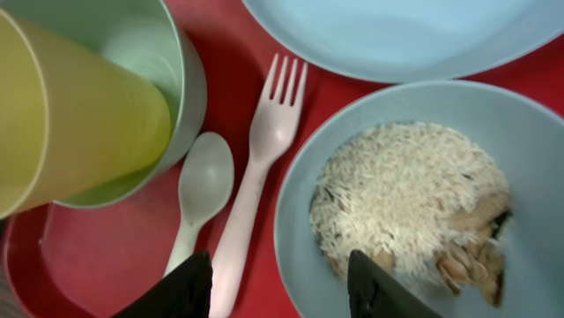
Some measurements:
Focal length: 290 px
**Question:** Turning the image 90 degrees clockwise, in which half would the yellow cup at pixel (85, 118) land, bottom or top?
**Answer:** Top

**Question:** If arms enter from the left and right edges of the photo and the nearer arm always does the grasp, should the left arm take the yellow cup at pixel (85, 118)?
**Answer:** Yes

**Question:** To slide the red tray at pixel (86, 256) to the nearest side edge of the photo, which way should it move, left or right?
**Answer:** Left

